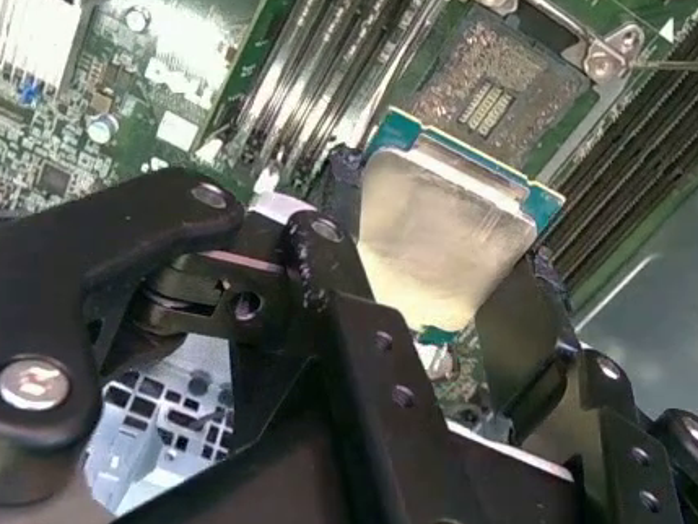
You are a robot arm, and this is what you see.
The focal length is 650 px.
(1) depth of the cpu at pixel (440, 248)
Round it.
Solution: The camera is 15 centimeters from the cpu at pixel (440, 248).
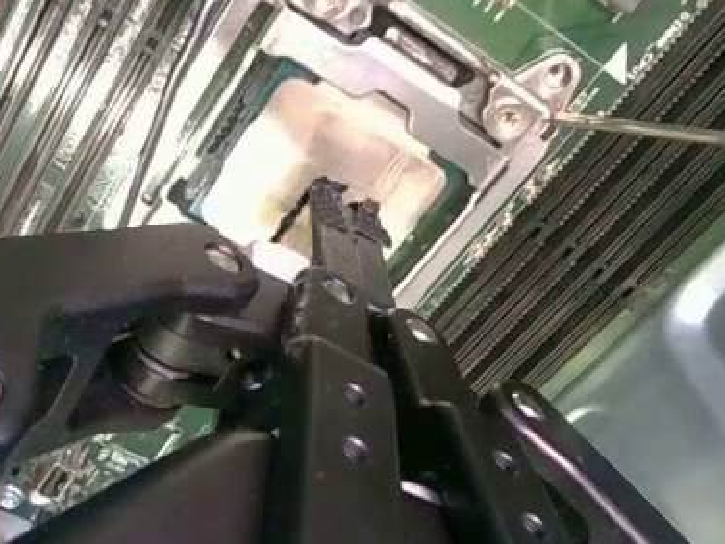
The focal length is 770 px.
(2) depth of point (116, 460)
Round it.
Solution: The camera is 21 centimeters from point (116, 460).
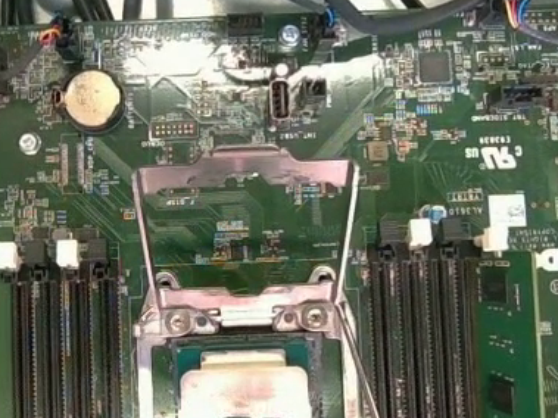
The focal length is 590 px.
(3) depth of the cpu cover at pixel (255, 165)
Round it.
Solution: The camera is 20 centimeters from the cpu cover at pixel (255, 165).
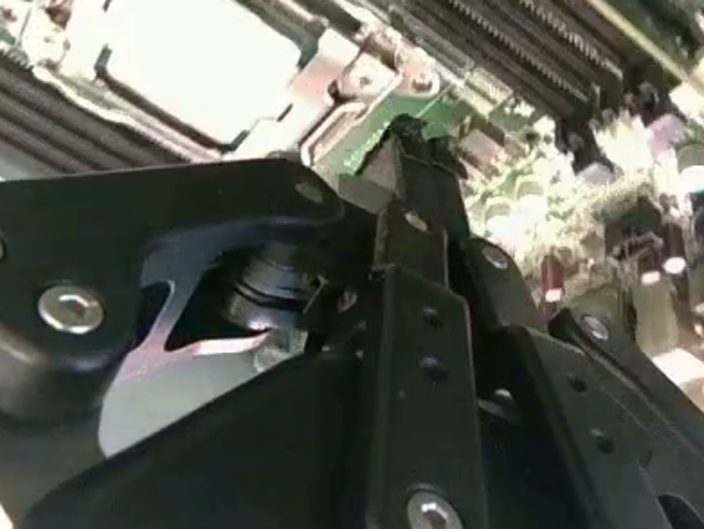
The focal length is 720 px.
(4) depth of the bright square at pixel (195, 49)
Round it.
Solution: The camera is 17 centimeters from the bright square at pixel (195, 49).
